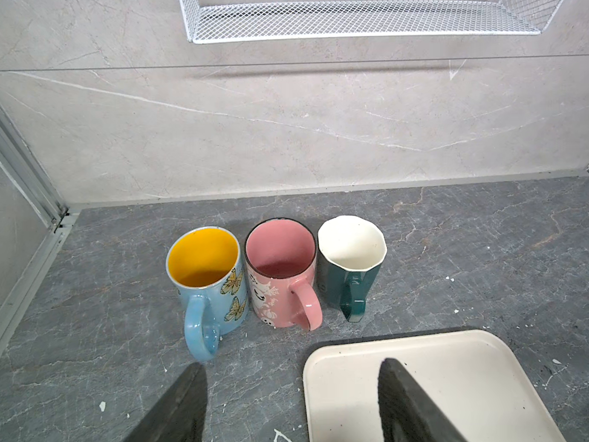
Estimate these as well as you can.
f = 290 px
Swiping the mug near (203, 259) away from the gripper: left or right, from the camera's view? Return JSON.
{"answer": "left"}
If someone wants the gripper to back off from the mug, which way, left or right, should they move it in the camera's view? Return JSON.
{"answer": "right"}
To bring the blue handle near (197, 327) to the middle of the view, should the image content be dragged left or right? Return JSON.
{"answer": "right"}
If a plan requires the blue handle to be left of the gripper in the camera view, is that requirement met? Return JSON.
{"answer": "yes"}
